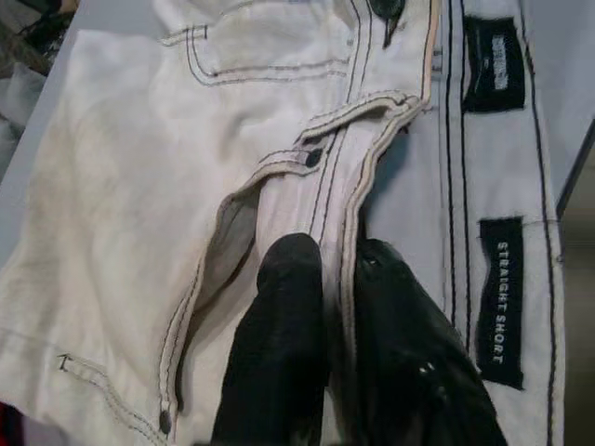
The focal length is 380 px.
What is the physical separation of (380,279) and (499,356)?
0.060m

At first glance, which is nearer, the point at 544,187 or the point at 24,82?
the point at 544,187

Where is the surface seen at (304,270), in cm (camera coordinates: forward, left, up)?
(7.2, -0.1, -0.9)

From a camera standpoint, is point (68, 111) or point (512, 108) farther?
point (68, 111)

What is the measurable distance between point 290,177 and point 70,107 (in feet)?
0.606

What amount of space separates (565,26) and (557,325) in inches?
4.26

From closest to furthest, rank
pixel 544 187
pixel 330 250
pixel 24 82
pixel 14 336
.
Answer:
pixel 330 250
pixel 544 187
pixel 14 336
pixel 24 82

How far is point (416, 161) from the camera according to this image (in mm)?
130

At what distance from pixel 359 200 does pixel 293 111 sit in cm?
6.9

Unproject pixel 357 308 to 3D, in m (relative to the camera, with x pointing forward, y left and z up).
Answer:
(0.072, -0.011, -0.016)

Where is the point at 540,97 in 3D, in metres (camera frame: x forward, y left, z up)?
(0.132, -0.084, 0.044)

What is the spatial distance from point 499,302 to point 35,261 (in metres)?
0.243

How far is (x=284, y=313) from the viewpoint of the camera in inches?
2.48

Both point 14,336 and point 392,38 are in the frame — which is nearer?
point 392,38

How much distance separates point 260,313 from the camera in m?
0.066

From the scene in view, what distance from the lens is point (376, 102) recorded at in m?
0.110

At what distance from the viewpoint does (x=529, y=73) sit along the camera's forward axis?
136mm

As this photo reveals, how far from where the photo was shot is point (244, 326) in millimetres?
66

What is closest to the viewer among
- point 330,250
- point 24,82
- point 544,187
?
point 330,250

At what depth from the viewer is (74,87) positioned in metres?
0.235

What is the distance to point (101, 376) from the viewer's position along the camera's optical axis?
0.576ft

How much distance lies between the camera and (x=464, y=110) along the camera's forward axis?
0.136 metres

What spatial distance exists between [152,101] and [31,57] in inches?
42.75
